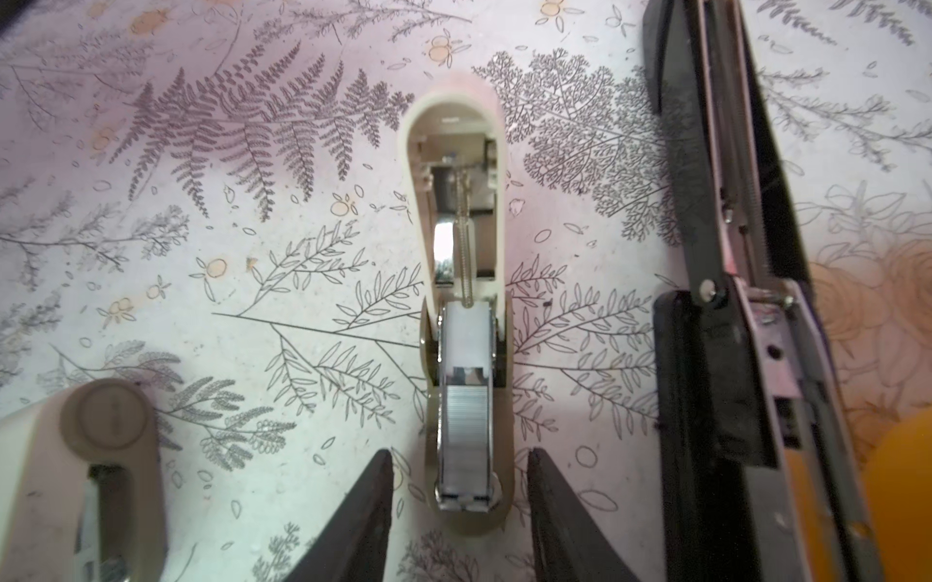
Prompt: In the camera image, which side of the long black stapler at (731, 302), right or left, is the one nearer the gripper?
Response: Left.

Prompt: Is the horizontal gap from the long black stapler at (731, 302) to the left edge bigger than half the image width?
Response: Yes.

